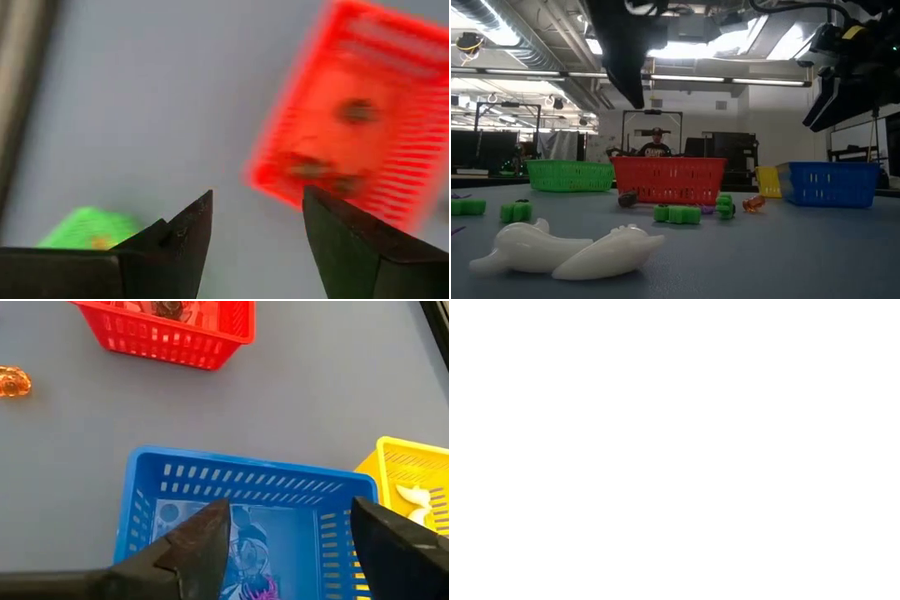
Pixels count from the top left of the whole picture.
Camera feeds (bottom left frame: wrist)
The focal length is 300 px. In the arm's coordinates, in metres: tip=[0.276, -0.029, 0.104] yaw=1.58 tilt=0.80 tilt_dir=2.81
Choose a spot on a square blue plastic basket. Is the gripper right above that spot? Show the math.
Square blue plastic basket: pixel (245, 542)
Spot straight below the gripper: (223, 548)
Error right in the image ≈ 0.015 m
Error up in the image ≈ 0.005 m
Image right, in the arm's axes = (cos(yaw), sin(yaw)) = (cos(1.58), sin(1.58)) = (-0.009, 1.000)
Image up, in the arm's axes = (-sin(yaw), cos(yaw)) = (-1.000, -0.009)
Move = error right * image right + error up * image up = 0.015 * (-0.009, 1.000) + 0.005 * (-1.000, -0.009) = (-0.005, 0.015) m
Target = tip + move = (0.276, -0.029) + (-0.005, 0.015) = (0.271, -0.014) m
Length of the move = sqrt((-0.005)^2 + 0.015^2) = 0.016 m
Lined up (within 0.02 m)? 0.016 < 0.02, so yes
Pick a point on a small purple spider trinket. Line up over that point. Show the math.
Small purple spider trinket: pixel (261, 598)
Spot straight below the gripper: (223, 548)
Error right in the image ≈ 0.027 m
Error up in the image ≈ -0.031 m
Image right, in the arm's axes = (cos(yaw), sin(yaw)) = (cos(1.58), sin(1.58)) = (-0.009, 1.000)
Image up, in the arm's axes = (-sin(yaw), cos(yaw)) = (-1.000, -0.009)
Move = error right * image right + error up * image up = 0.027 * (-0.009, 1.000) + (-0.031) * (-1.000, -0.009) = (0.031, 0.027) m
Target = tip + move = (0.276, -0.029) + (0.031, 0.027) = (0.307, -0.002) m
Length of the move = sqrt(0.031^2 + 0.027^2) = 0.041 m
Lined up before moving (within 0.02 m)? 0.041 >= 0.02, so no
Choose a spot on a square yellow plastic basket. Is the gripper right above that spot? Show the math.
Square yellow plastic basket: pixel (440, 495)
Spot straight below the gripper: (223, 548)
Error right in the image ≈ 0.198 m
Error up in the image ≈ 0.055 m
Image right, in the arm's axes = (cos(yaw), sin(yaw)) = (cos(1.58), sin(1.58)) = (-0.009, 1.000)
Image up, in the arm's axes = (-sin(yaw), cos(yaw)) = (-1.000, -0.009)
Move = error right * image right + error up * image up = 0.198 * (-0.009, 1.000) + 0.055 * (-1.000, -0.009) = (-0.057, 0.198) m
Target = tip + move = (0.276, -0.029) + (-0.057, 0.198) = (0.219, 0.169) m
Length of the move = sqrt((-0.057)^2 + 0.198^2) = 0.206 m
Lined up (within 0.02 m)? 0.206 >= 0.02, so no
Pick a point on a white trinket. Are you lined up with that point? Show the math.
White trinket: pixel (416, 498)
Spot straight below the gripper: (223, 548)
Error right in the image ≈ 0.172 m
Error up in the image ≈ 0.051 m
Image right, in the arm's axes = (cos(yaw), sin(yaw)) = (cos(1.58), sin(1.58)) = (-0.009, 1.000)
Image up, in the arm's axes = (-sin(yaw), cos(yaw)) = (-1.000, -0.009)
Move = error right * image right + error up * image up = 0.172 * (-0.009, 1.000) + 0.051 * (-1.000, -0.009) = (-0.053, 0.172) m
Target = tip + move = (0.276, -0.029) + (-0.053, 0.172) = (0.223, 0.143) m
Length of the move = sqrt((-0.053)^2 + 0.172^2) = 0.180 m
Lined up (within 0.02 m)? 0.180 >= 0.02, so no
